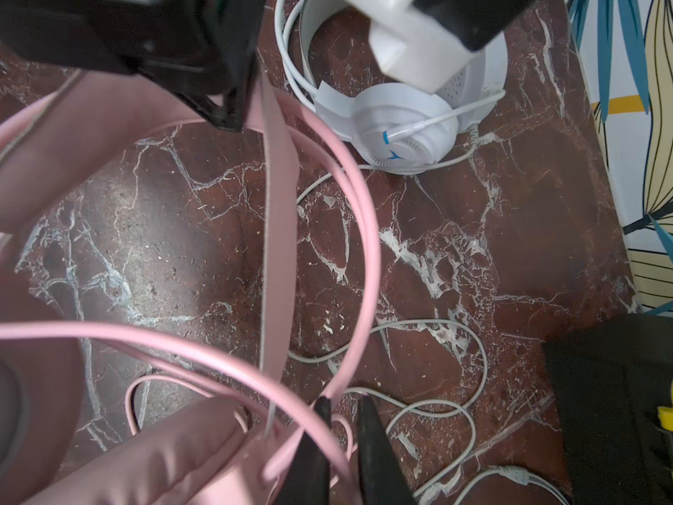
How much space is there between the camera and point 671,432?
0.647 feet

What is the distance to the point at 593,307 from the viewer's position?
1.137ft

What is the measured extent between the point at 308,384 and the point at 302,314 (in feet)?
0.22

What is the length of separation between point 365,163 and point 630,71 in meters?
0.35

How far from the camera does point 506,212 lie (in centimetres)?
33.3

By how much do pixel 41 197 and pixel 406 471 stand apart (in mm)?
363

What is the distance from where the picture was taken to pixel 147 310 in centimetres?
27.4

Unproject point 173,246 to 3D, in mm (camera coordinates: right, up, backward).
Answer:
(-157, 6, -279)

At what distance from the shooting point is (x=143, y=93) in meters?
0.13

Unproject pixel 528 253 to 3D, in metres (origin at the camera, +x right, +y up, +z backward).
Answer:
(0.231, -0.001, -0.336)

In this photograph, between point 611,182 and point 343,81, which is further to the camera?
point 611,182

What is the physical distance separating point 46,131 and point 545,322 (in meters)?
0.45

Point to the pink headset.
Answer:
[279,205]

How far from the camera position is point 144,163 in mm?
278

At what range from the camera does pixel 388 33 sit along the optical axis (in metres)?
0.09

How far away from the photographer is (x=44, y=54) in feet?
0.22

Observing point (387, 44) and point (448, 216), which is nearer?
point (387, 44)

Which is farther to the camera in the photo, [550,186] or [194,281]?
[550,186]
